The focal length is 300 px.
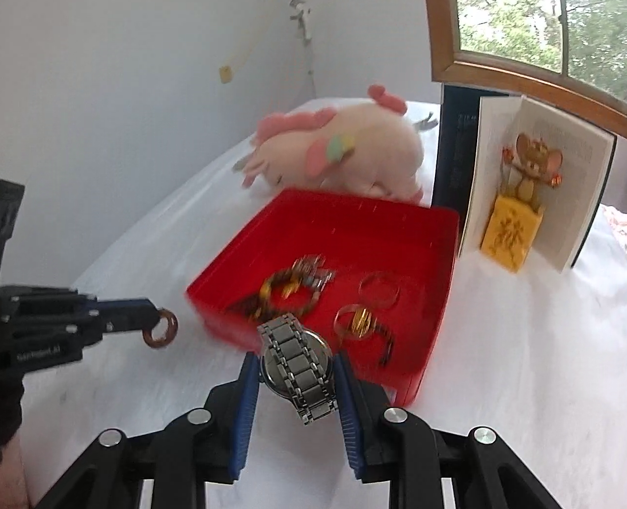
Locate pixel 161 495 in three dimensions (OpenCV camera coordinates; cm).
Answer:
(-3.2, 5.0, 4.2)

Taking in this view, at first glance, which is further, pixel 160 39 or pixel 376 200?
pixel 160 39

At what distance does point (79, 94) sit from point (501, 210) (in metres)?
1.325

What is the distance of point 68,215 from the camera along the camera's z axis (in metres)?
0.880

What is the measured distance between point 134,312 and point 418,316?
0.278m

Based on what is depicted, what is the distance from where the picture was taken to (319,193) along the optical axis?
1.380ft

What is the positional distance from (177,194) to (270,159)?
1.091 feet

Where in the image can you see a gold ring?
(362, 321)

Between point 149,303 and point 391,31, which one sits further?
point 391,31

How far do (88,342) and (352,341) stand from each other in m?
0.247

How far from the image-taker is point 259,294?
0.366 meters

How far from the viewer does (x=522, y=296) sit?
1.009 feet

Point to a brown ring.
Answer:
(161, 329)

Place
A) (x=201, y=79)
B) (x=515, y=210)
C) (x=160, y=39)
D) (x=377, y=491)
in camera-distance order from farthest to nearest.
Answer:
1. (x=201, y=79)
2. (x=160, y=39)
3. (x=515, y=210)
4. (x=377, y=491)

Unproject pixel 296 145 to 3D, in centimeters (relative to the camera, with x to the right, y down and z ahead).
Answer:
(-2.5, -17.2, 45.0)

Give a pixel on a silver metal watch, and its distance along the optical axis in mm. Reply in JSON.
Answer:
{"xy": [298, 365], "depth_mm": 114}

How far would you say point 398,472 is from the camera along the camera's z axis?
5.6 centimetres

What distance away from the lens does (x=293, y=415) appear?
252mm

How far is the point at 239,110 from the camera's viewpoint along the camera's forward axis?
4.944 feet

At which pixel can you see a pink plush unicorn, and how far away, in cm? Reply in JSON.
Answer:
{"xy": [345, 154], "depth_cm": 43.3}

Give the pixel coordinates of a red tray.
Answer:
[438,301]

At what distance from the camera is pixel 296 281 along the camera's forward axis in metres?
0.377
